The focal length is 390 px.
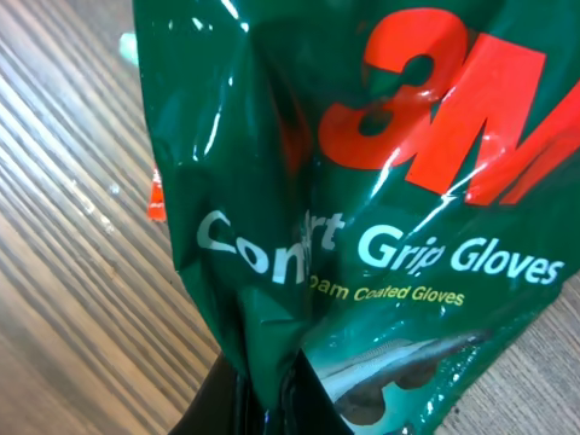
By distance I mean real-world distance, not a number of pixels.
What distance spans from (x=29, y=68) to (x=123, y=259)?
94 millimetres

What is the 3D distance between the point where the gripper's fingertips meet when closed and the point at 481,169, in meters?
0.072

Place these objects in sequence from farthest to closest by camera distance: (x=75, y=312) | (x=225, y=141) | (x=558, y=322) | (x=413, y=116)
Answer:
1. (x=75, y=312)
2. (x=558, y=322)
3. (x=413, y=116)
4. (x=225, y=141)

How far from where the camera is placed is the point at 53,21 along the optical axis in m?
0.159

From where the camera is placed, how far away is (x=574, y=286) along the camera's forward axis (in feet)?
0.519

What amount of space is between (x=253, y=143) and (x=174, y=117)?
0.014 m

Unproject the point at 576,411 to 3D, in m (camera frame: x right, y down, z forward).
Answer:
(0.116, 0.079, 0.167)

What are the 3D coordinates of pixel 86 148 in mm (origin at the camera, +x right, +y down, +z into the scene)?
(-91, -31, 168)

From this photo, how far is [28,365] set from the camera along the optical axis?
0.639 ft

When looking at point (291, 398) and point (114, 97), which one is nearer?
point (291, 398)

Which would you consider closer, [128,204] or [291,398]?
[291,398]

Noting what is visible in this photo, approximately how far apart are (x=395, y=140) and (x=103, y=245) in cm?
14.2

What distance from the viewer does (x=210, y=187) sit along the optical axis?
0.065 metres

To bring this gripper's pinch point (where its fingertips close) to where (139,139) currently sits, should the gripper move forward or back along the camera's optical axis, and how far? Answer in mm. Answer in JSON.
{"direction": "forward", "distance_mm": 70}

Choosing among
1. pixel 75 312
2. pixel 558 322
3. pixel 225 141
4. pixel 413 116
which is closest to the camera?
pixel 225 141

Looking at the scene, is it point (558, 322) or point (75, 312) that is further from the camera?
point (75, 312)

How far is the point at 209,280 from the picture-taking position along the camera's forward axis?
0.230 feet

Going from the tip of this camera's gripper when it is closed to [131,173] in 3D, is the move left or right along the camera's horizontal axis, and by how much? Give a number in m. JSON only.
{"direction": "left", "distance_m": 0.064}

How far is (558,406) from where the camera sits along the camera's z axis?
0.167 meters

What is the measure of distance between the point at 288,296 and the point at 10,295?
18.4cm

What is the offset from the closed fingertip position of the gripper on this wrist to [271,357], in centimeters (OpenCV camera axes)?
(0.3, -1.0, -2.6)

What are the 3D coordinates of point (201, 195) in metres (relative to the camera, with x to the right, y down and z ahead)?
(-0.015, -0.004, 0.066)

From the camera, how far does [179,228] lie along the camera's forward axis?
0.221 ft

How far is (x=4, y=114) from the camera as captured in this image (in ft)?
0.556

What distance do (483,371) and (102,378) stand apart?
17.5 centimetres

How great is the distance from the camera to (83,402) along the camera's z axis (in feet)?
0.640
